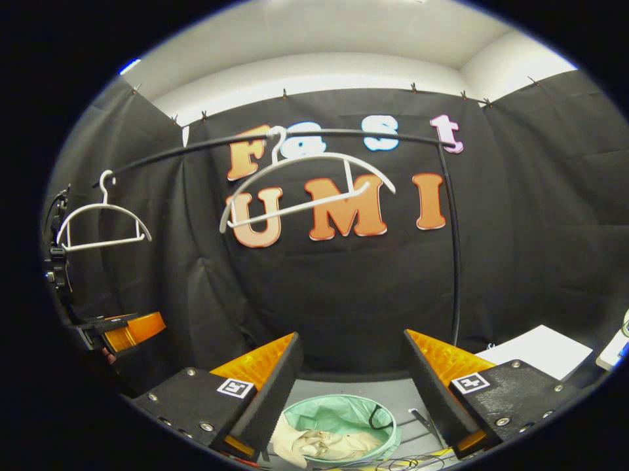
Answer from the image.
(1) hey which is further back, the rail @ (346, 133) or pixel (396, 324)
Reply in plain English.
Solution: It would be pixel (396, 324).
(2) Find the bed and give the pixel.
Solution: I can't find the bed in this picture.
